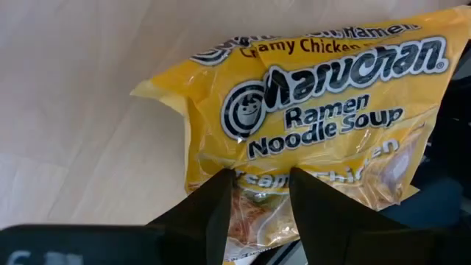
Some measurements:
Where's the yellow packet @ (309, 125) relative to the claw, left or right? Right.
